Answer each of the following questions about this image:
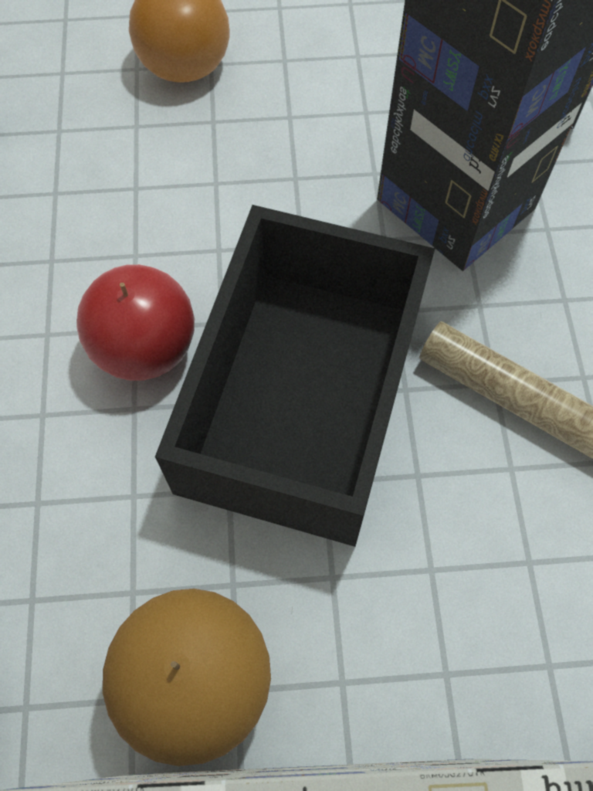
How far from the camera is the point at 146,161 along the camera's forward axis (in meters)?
0.534

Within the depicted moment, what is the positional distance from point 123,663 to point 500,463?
0.227 m

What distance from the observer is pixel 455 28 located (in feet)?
1.213

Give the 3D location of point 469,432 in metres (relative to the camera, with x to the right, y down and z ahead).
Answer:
(0.098, 0.021, 0.455)

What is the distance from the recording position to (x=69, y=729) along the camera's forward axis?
39.2cm

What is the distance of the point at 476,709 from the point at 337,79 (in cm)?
41.5

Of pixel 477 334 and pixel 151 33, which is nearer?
pixel 477 334

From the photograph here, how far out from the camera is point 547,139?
1.423ft

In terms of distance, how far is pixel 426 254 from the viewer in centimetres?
43.1

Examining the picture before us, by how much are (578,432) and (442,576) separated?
10.7cm

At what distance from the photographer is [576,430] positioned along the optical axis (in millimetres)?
432

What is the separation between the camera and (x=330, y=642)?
16.09 inches

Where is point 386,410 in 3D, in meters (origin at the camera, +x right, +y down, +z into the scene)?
(0.044, 0.007, 0.394)

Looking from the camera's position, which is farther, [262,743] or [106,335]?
[106,335]

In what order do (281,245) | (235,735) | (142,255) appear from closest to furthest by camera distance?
(235,735) → (281,245) → (142,255)

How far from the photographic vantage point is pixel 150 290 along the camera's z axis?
1.397ft

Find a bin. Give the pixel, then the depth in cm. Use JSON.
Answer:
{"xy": [296, 375], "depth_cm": 46.6}

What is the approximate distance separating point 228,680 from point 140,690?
0.119 ft
